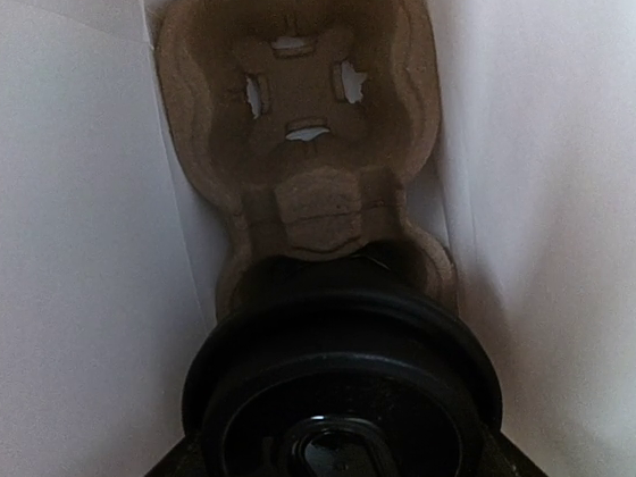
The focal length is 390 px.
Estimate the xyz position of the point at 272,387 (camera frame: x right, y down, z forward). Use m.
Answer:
(-0.009, 0.030, 0.073)

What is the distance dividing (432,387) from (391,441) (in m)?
0.018

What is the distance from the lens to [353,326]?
7.9 cm

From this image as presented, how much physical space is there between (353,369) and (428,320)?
0.021 meters

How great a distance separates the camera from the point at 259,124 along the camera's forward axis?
175 mm

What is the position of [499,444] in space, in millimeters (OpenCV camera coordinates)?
(41, 47, 72)

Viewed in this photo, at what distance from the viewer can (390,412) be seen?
0.075 metres

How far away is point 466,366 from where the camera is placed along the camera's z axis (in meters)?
0.082

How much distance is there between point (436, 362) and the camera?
7.6 centimetres

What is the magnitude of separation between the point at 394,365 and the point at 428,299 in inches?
0.78

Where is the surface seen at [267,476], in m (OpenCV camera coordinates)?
(-0.013, 0.056, 0.079)

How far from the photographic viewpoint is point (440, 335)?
0.082 metres

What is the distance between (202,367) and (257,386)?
2.1 cm

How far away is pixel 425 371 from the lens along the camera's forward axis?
7.2 centimetres

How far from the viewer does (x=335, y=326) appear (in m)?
0.079

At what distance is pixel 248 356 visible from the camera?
7.9cm
